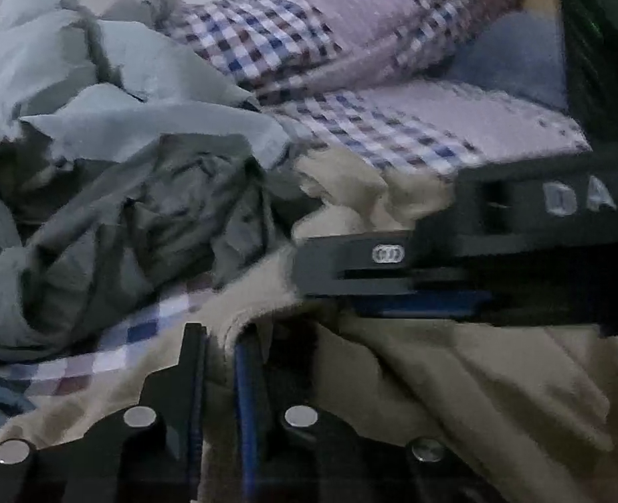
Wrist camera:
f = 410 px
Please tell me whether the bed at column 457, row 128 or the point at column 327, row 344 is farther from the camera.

the bed at column 457, row 128

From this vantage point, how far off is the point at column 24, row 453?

56mm

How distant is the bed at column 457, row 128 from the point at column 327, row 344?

524mm

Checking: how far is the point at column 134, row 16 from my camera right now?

632mm

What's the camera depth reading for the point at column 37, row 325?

233mm

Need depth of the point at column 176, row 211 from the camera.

326mm

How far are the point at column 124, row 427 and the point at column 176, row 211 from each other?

275mm

